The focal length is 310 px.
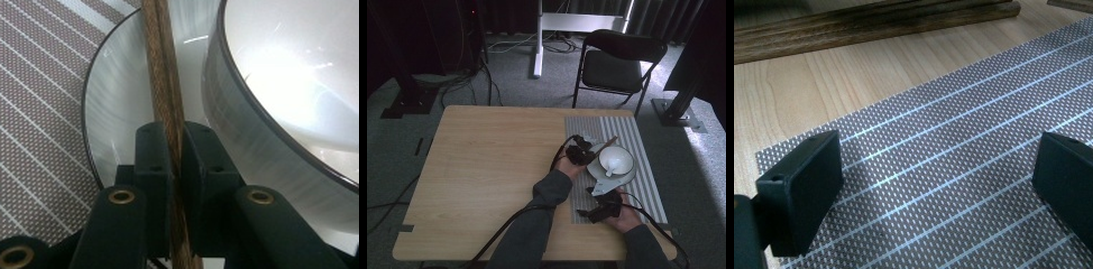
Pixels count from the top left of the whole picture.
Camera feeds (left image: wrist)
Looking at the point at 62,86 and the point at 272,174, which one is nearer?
the point at 272,174

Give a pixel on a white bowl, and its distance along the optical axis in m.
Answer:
(298, 67), 0.156 m

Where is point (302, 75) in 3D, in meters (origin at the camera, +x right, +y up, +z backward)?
(0.058, 0.028, -0.156)

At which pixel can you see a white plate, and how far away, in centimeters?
(123,102), 15.4 centimeters

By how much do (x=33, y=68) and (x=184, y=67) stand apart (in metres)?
0.087

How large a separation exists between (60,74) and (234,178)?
0.434ft

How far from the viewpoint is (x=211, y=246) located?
0.080 m

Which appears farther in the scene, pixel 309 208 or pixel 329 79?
pixel 329 79

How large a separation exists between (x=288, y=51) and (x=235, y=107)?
0.239ft

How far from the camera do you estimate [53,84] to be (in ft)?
0.548

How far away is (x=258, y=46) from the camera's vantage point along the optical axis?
14.8 cm

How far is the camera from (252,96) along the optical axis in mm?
90

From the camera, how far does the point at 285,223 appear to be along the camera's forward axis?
0.213 ft

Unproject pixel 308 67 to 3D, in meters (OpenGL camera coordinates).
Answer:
(0.061, 0.032, -0.156)

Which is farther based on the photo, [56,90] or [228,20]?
[56,90]

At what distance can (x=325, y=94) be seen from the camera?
15.2 centimetres

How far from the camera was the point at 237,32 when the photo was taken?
0.427 ft

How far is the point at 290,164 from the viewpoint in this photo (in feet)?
0.296

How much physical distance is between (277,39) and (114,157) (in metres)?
0.093
